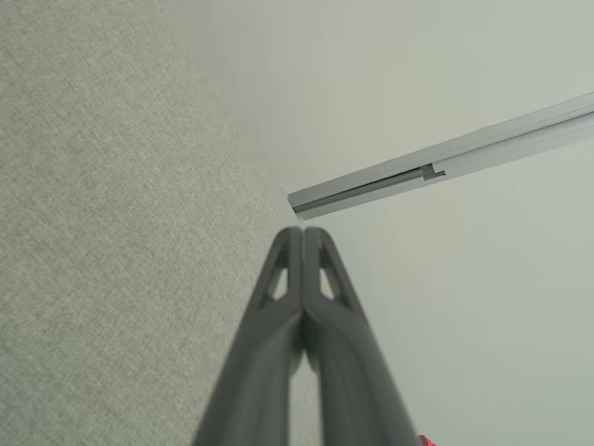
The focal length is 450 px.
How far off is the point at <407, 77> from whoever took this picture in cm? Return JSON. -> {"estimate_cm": 64.6}
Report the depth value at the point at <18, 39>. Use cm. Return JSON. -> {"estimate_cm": 20.1}
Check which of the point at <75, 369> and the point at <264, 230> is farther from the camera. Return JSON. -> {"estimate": "point at <264, 230>"}
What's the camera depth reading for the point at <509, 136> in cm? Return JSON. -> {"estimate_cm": 66.4}
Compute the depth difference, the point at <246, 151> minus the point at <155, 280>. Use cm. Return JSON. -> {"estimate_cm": 14.9}
